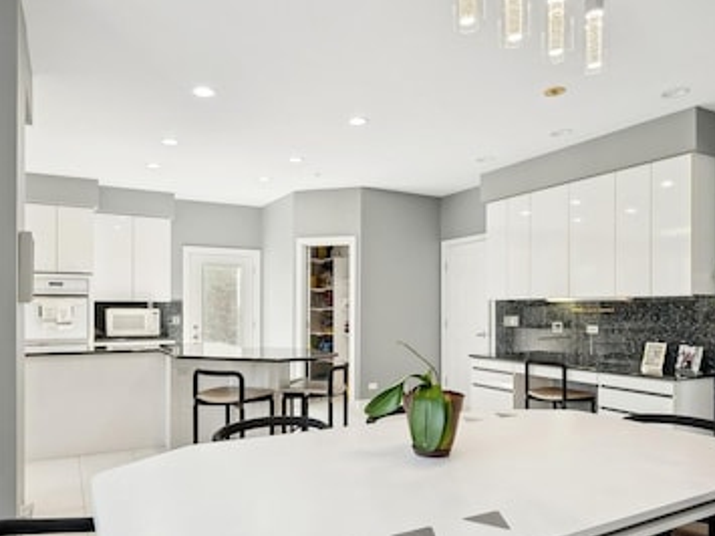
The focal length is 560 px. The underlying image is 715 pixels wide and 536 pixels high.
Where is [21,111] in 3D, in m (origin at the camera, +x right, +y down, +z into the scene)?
(-1.60, -0.73, 2.68)

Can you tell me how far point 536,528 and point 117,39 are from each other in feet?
10.7

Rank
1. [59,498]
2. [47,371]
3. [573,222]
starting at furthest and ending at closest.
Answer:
[573,222] > [47,371] > [59,498]

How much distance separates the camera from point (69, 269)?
6339 millimetres

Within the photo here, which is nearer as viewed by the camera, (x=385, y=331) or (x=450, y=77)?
(x=450, y=77)

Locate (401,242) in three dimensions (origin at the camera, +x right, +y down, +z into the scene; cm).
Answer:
(55, -29, 726)

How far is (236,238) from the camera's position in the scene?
8.09m

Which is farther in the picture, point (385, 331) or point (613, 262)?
point (385, 331)

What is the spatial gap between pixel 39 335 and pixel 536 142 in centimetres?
555

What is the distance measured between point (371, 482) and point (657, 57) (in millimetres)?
3262

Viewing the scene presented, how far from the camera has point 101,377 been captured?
15.1 feet

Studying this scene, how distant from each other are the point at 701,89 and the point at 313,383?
358 cm

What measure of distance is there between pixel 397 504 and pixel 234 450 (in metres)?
0.70

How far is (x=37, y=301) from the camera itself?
6.08m

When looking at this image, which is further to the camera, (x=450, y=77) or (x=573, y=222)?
(x=573, y=222)

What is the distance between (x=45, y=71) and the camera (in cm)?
366

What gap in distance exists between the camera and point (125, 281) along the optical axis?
700 cm

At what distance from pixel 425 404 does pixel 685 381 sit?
3.40 meters

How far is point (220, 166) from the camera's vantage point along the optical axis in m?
6.04

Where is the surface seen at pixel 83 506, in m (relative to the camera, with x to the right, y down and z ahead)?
(-1.70, 1.49, 3.31)

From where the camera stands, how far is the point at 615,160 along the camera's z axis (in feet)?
16.2

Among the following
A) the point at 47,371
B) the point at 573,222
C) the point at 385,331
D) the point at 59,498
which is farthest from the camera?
the point at 385,331

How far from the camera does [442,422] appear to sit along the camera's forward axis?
1670mm
